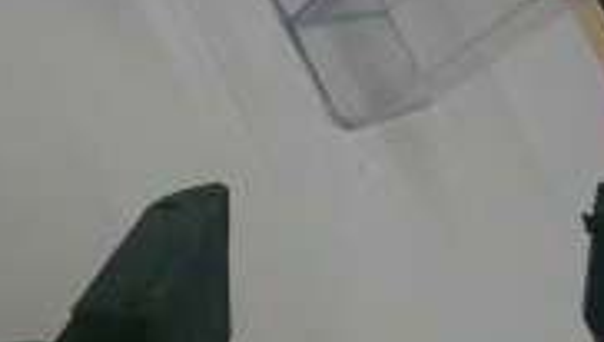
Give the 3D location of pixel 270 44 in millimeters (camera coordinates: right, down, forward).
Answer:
(-10, -43, 250)

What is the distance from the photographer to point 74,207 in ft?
0.610

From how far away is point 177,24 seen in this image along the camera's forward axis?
23.1cm

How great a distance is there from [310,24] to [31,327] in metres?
0.134

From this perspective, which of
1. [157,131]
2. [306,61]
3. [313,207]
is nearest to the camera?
[157,131]

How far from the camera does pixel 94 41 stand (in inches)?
8.28

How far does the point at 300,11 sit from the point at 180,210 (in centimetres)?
16.8

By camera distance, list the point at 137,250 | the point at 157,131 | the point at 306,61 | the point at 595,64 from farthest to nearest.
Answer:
the point at 595,64 > the point at 306,61 > the point at 157,131 > the point at 137,250

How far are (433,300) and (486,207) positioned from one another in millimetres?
54

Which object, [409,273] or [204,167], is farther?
[409,273]

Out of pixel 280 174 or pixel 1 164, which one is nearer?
pixel 1 164

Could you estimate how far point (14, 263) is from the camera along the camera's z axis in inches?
6.77

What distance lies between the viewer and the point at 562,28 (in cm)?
37.8

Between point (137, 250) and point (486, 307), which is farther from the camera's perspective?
point (486, 307)

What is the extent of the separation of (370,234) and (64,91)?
105mm

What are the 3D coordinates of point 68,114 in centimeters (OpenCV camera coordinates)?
(-6.2, -1.5, 19.6)

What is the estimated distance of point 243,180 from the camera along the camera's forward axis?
0.220 meters

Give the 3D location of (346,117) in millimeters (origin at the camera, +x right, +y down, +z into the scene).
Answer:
(16, -18, 250)

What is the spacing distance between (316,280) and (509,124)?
0.453ft

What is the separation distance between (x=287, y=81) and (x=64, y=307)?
0.109 metres

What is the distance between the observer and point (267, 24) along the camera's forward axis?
253 millimetres

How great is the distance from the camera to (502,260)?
10.75 inches

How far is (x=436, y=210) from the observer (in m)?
0.263
